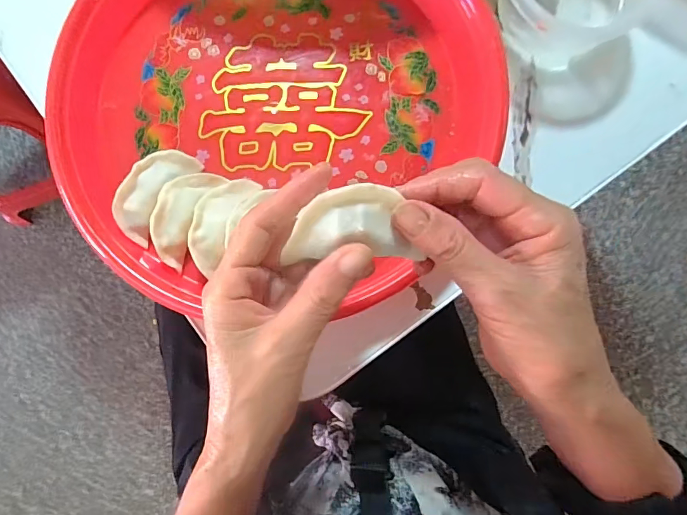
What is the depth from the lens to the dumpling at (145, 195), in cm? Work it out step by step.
Opposite edges: (180, 151), (122, 232)
True size across the line of sight ≈ 7.3 cm
Size in the image = √((180 - 122)² + (232 - 151)²) = 100 px
Focal length ≈ 430 px
Distance from the camera = focal length · true size / size in the image = 430 · 7.3 / 100 = 31.4 cm
